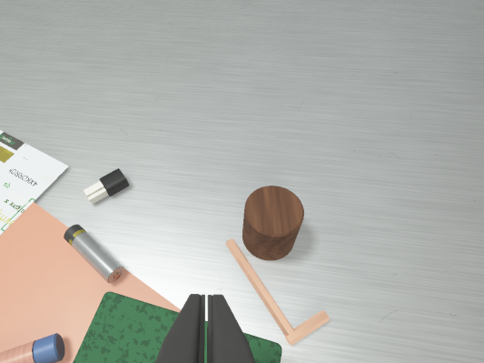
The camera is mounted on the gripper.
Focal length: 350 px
<question>Project the fingertip-to-plug located at (107, 186) vector onto the approach axis: how long is it?
(A) 15.8cm (B) 31.5cm (C) 62.8cm</question>
<answer>A</answer>
<question>Tell me if the tool tip is pointed at the hex key located at (272, 305) with no more than 3.9cm of miss.
(A) No (B) Yes</question>
<answer>A</answer>
<question>How far should the end effector advance along its axis to be level with the hex key located at (272, 305)?
(A) 0.9cm (B) 4.0cm (C) 1.9cm (D) 8.5cm</question>
<answer>D</answer>
